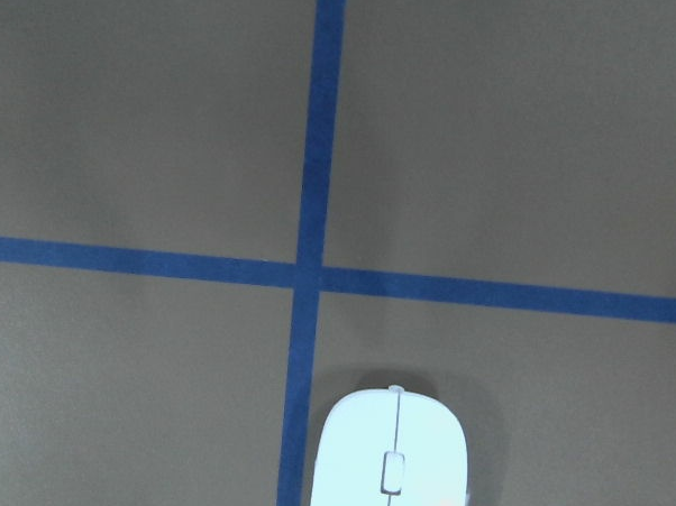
distance from the surface at (61, 341) to the surface at (505, 28)? Roughly is fine.
The surface at (61, 341) and the surface at (505, 28) sit about 0.20 m from each other.
How much distance separates the camera from the surface at (484, 190)? Roughly is fine.
The distance between the lens and the surface at (484, 190) is 0.19 m.
Can you estimate how far the surface at (539, 361) is from the surface at (484, 190)? Roughly is fine.
A straight line from the surface at (484, 190) to the surface at (539, 361) would be 0.07 m long.
